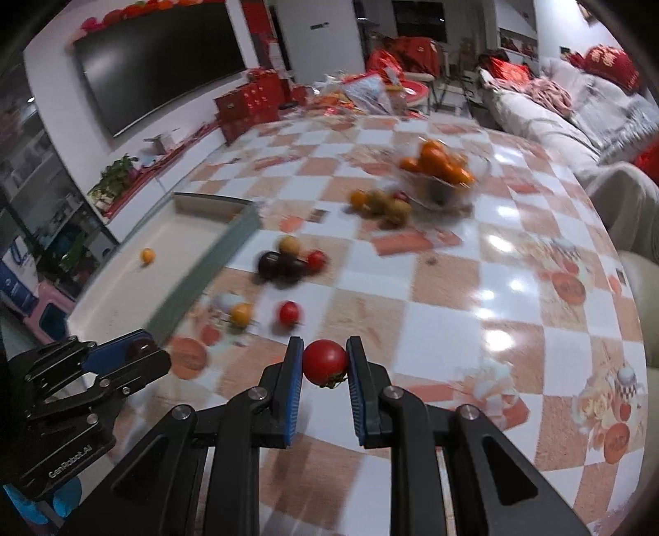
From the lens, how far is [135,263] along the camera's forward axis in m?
0.317

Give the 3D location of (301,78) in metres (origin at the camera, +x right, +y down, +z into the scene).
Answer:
(-0.388, -3.591, 3.390)

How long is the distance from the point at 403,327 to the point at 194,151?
231.2 centimetres

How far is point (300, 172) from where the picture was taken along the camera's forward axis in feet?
1.231

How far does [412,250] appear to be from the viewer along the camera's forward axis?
9.38 inches

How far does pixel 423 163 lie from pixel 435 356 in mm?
203

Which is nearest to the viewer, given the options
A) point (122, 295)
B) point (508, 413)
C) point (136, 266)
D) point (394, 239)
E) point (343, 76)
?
point (508, 413)

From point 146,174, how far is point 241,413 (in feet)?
7.057

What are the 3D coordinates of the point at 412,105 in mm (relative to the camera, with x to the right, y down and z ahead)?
(443, -873, 972)

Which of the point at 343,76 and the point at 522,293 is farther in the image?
the point at 343,76

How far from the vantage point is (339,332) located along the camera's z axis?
7.90 inches

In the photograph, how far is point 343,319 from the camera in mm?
207

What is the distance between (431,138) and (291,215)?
31.2cm

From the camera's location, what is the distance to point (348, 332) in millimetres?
199

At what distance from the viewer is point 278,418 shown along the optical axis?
2.78 inches

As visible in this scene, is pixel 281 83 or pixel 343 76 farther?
pixel 281 83

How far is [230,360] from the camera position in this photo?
0.202m
